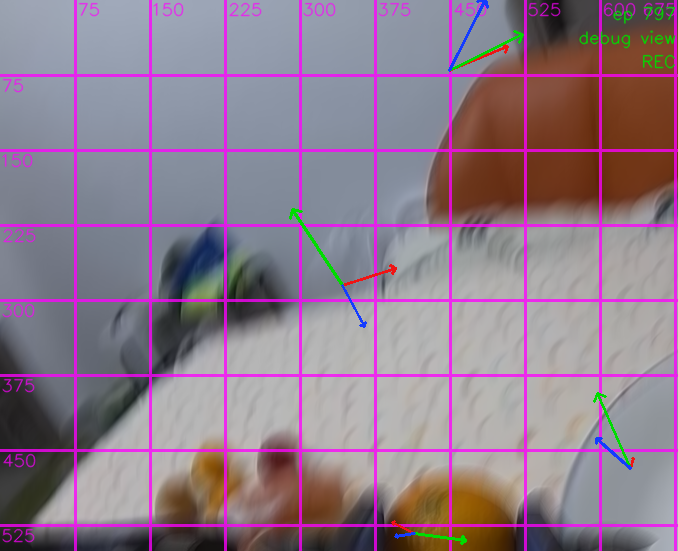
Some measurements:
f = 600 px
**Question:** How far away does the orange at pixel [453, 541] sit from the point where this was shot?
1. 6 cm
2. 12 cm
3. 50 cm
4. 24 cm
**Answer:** 2. 12 cm

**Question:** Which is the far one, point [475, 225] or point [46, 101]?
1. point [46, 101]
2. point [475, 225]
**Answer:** 1. point [46, 101]

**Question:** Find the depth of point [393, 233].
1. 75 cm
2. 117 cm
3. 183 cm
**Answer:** 3. 183 cm

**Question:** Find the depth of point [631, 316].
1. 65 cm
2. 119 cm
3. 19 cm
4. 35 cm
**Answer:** 4. 35 cm

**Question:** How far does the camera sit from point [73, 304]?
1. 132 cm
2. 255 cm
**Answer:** 2. 255 cm

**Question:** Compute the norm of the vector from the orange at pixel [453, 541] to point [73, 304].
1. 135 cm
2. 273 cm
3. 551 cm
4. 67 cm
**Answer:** 2. 273 cm

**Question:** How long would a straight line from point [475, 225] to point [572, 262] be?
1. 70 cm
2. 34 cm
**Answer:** 2. 34 cm

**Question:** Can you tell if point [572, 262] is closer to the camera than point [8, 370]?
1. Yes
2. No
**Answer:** 1. Yes

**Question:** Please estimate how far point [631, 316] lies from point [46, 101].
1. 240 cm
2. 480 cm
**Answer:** 1. 240 cm

